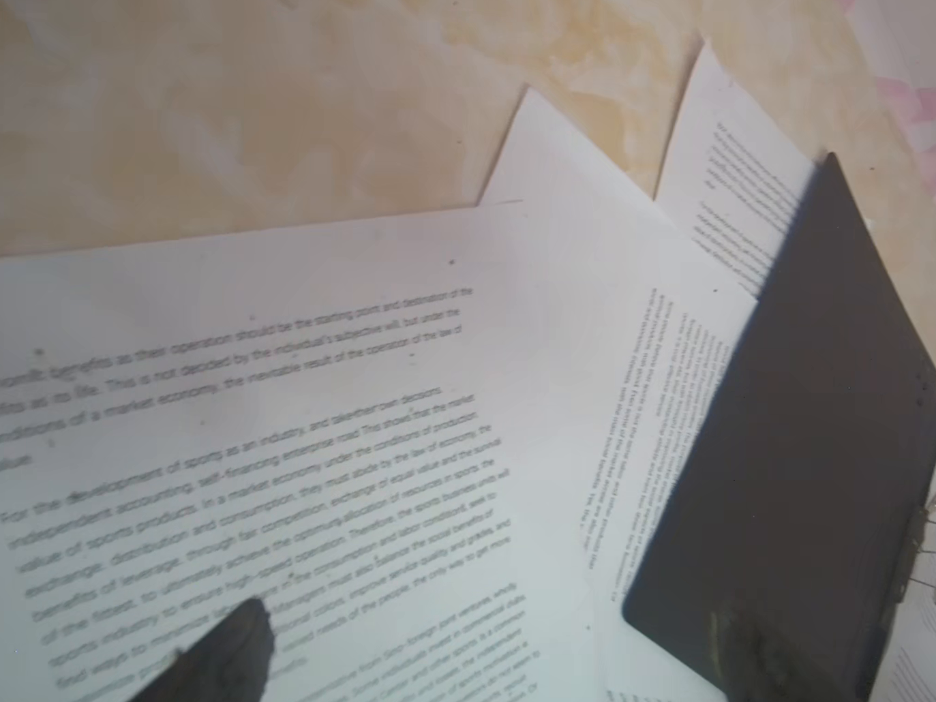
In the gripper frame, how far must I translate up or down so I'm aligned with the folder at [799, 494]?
Down 11.3 cm.
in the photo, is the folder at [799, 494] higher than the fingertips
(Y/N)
Y.
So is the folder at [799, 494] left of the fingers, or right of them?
Right.
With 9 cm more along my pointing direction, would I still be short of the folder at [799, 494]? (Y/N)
Y.
